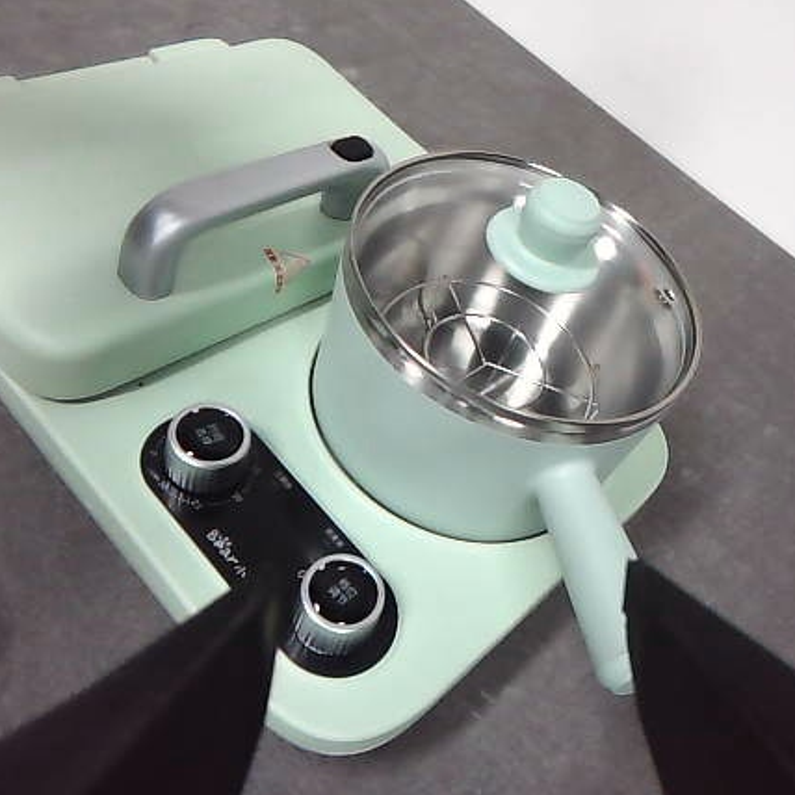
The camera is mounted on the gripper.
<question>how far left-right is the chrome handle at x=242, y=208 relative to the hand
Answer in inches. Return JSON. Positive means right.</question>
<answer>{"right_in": -3.5}</answer>
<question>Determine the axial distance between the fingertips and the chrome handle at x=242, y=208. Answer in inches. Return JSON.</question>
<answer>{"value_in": 10.2}</answer>
